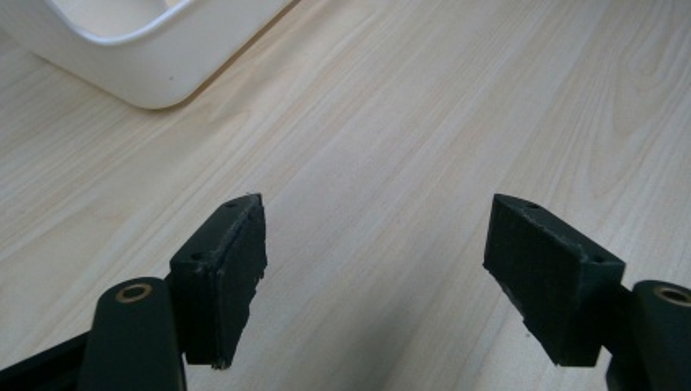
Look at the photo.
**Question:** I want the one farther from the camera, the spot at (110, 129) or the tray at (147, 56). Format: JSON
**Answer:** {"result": "spot at (110, 129)"}

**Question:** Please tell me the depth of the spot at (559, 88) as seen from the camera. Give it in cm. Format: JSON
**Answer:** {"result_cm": 19.6}

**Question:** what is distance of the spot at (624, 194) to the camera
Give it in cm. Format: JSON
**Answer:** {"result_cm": 16.2}

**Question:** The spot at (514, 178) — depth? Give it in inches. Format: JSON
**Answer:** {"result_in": 6.6}

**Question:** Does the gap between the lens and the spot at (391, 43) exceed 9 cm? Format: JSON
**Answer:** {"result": true}

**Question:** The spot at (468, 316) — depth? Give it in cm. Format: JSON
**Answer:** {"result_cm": 13.8}

